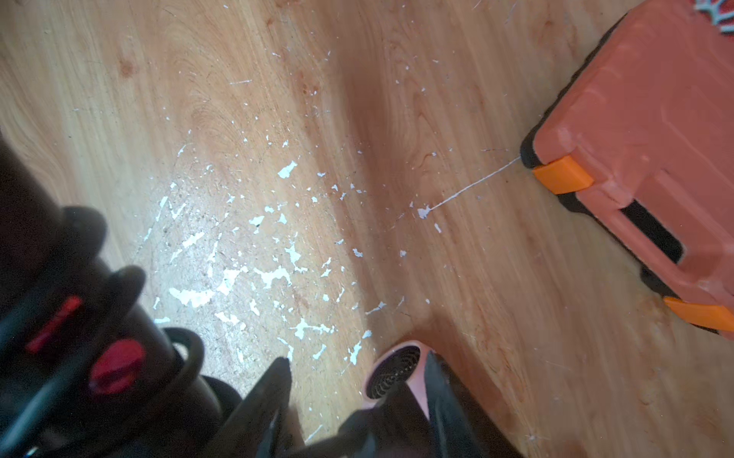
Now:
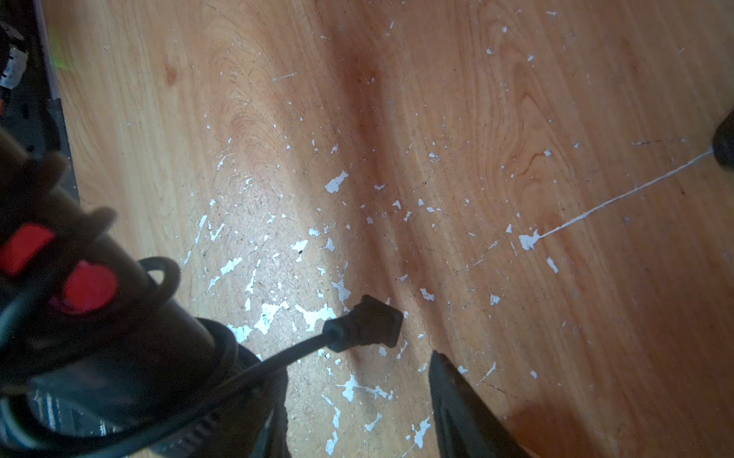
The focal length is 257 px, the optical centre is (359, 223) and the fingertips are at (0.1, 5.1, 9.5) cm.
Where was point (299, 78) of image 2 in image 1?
[254, 85]
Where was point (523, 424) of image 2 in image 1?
[422, 335]
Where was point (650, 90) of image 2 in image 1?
[489, 117]
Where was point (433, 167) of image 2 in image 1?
[361, 161]
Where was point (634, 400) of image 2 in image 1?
[483, 310]
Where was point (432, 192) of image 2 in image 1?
[360, 179]
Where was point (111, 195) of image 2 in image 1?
[57, 177]
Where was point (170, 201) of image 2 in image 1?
[127, 184]
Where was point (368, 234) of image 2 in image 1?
[313, 210]
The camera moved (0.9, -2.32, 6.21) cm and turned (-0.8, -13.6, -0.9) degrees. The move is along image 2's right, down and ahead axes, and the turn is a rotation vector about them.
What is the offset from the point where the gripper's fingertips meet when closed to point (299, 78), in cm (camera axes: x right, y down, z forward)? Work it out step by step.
Match in image 1: (254, 85)
Lens distortion: small
Without the rotation = (254, 85) rotated by (0.8, 13.6, 0.9) degrees = (322, 88)
Parallax in x = 322 - 299 = 23 px
Pixels from centre = 322 - 359 = -37 px
Depth = (focal length · move right - pixels from centre · move ahead) / parallax = (257 · 0.9 - (-37) · 6.21) / 23 = (231.3 - (-229.77)) / 23 = 461.07 / 23 = 20.0 cm
Right of the camera ≈ -4.6 cm
Down from the camera ≈ -10.5 cm
Offset = (right, down, depth) - fingertips = (-4.6, -10.5, 20.0) - (0.1, 5.1, 9.5) = (-4.7, -15.6, 10.5) cm
Between the fingers? no
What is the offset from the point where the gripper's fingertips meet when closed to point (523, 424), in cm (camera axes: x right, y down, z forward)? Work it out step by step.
Match in image 1: (422, 335)
Lens distortion: small
Without the rotation = (422, 335) rotated by (0.8, 13.6, 0.9) degrees = (489, 342)
Parallax in y = 342 - 424 = -82 px
Pixels from centre = 342 - 223 = 119 px
Depth = (focal length · move down - pixels from centre · move ahead) / parallax = (257 · (-2.32) - 119 · 6.21) / (-82) = (-596.24 - 738.99) / (-82) = -1335.23 / (-82) = 16.3 cm
Right of the camera ≈ 10.5 cm
Down from the camera ≈ 11.9 cm
Offset = (right, down, depth) - fingertips = (10.5, 11.9, 16.3) - (0.1, 5.1, 9.5) = (10.4, 6.8, 6.8) cm
Between the fingers? no
